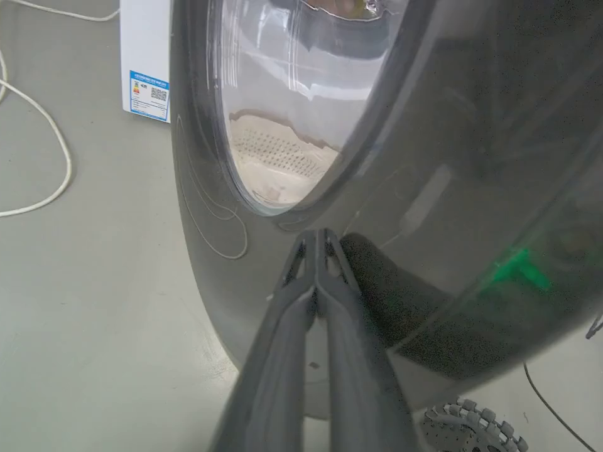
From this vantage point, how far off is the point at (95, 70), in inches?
25.4 inches

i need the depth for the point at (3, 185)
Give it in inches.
20.1 inches

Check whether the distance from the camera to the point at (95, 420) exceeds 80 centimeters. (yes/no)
No

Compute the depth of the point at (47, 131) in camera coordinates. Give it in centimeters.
56.5 centimeters

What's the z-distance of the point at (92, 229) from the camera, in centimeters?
54.4 centimeters

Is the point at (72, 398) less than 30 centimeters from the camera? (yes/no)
No

